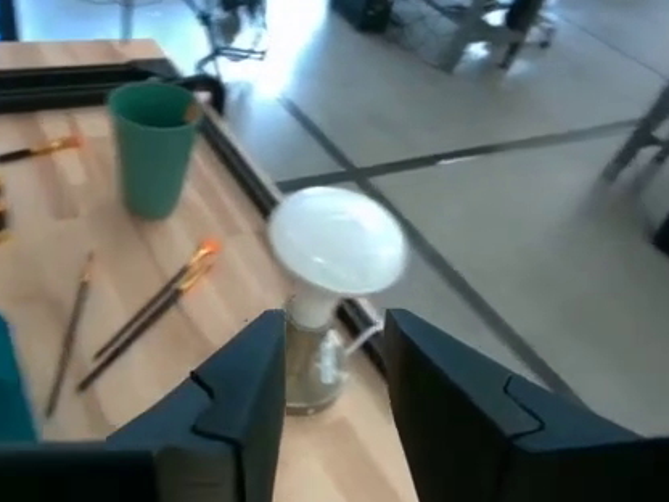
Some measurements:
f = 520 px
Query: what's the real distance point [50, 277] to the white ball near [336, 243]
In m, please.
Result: 0.287 m
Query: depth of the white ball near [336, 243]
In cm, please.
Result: 33.8 cm
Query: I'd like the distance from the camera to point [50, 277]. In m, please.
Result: 0.458 m
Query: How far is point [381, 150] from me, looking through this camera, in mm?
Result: 2477 mm
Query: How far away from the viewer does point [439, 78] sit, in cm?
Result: 326.3 cm
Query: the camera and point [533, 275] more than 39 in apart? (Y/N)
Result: Y
